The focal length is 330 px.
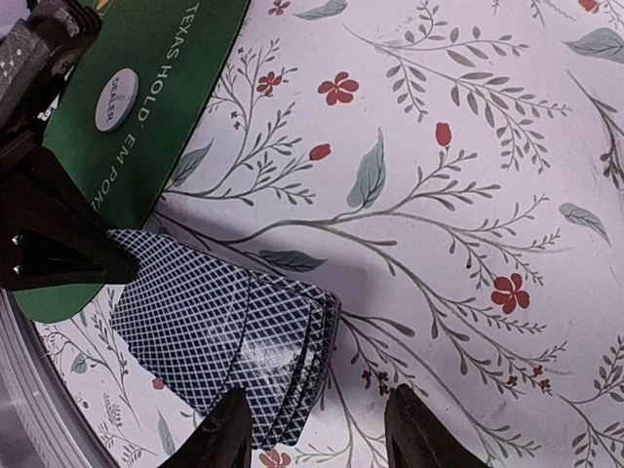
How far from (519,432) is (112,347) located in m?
0.218

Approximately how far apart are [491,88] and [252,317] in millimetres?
125

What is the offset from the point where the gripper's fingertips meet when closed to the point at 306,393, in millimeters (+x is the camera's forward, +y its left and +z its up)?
(15, 4, -5)

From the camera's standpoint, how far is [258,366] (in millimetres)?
111

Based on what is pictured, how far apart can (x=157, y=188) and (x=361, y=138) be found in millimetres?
110

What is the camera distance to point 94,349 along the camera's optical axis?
0.598ft

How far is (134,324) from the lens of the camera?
0.465 ft

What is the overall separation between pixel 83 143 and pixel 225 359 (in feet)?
0.663

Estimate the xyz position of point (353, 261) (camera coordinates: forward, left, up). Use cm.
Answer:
(12.3, -1.5, -1.1)

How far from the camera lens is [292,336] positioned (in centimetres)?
10.8

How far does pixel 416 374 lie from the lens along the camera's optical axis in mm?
109

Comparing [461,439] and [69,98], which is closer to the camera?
[461,439]

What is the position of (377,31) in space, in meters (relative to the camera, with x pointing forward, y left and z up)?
(0.127, -0.028, 0.088)

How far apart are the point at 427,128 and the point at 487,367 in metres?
0.090

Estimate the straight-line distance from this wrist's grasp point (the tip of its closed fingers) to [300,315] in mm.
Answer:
29

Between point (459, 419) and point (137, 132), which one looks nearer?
point (459, 419)

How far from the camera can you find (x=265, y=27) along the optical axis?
0.493 ft

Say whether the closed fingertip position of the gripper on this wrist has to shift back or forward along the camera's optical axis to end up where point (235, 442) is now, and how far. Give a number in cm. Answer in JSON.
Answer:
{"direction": "back", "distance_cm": 1.7}

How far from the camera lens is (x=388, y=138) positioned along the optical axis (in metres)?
0.121

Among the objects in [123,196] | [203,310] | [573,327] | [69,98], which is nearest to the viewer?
[573,327]

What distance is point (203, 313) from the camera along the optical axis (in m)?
0.124

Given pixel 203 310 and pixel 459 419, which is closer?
pixel 459 419

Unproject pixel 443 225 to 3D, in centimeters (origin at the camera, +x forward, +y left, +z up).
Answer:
(11.1, -4.6, 0.2)

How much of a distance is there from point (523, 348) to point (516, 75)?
102 mm

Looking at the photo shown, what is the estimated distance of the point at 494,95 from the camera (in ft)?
0.350

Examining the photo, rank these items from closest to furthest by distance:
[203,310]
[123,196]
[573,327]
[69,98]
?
[573,327] → [203,310] → [123,196] → [69,98]

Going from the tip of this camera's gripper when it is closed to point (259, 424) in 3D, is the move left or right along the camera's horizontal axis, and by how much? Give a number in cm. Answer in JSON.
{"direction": "left", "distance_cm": 2.1}
